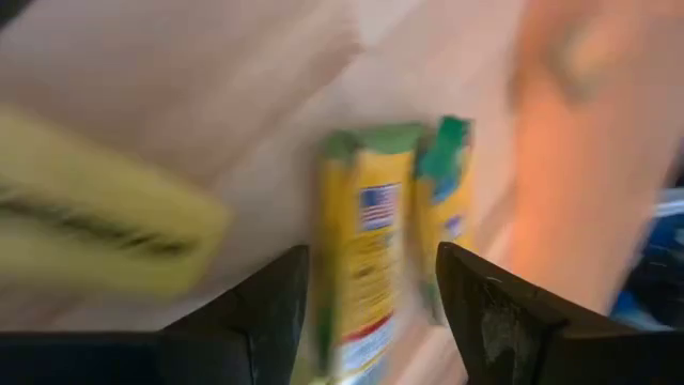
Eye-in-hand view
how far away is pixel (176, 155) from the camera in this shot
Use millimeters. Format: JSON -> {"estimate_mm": 68}
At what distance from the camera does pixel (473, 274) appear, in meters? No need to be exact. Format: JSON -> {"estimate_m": 0.08}
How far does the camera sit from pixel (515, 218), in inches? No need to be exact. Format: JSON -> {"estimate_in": 9}
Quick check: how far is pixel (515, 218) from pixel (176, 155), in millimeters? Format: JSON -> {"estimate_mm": 224}
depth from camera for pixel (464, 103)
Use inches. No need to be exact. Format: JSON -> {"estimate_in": 6}
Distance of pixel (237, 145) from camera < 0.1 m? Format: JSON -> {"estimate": true}
